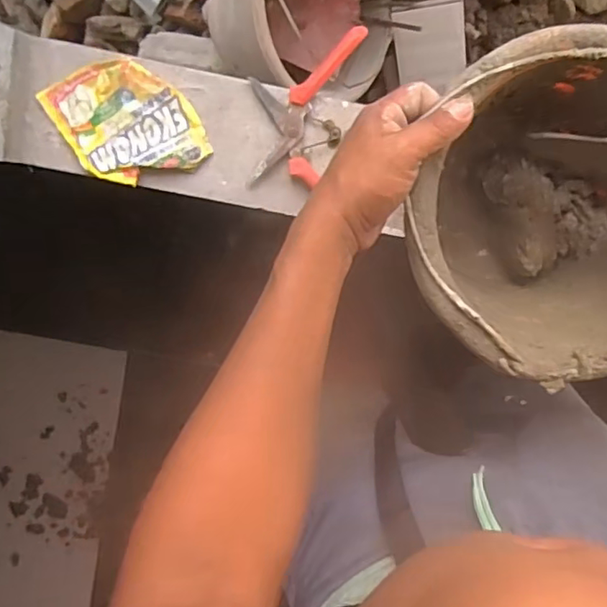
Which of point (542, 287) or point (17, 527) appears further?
point (17, 527)

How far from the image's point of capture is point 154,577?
289mm

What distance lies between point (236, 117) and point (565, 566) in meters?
0.457

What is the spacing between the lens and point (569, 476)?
518 millimetres

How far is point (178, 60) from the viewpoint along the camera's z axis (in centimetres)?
98.0

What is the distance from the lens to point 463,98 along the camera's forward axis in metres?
0.362

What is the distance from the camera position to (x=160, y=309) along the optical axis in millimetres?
1192

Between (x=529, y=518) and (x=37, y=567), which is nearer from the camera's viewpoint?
(x=529, y=518)

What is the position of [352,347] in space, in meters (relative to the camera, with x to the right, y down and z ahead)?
(0.084, 0.073, 0.983)

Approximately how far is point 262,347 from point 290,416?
44 mm

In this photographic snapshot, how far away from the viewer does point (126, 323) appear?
1184mm

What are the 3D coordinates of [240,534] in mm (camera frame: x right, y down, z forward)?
(-33, 121, 315)

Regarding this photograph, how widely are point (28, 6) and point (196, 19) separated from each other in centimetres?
38.1

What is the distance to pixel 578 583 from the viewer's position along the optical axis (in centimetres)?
29.2

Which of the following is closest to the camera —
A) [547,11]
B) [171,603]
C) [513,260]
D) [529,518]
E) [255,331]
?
[171,603]

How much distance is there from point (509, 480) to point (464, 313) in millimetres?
193

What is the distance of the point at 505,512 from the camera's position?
1.560 ft

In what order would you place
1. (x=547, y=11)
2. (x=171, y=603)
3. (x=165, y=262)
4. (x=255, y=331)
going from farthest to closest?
(x=165, y=262) → (x=547, y=11) → (x=255, y=331) → (x=171, y=603)

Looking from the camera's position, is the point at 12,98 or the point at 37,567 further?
the point at 37,567

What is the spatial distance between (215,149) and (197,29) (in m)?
0.611

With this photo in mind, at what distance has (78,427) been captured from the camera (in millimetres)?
1173

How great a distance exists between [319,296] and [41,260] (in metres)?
1.012

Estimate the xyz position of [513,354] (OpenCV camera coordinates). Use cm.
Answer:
(15.6, 3.7, 42.1)
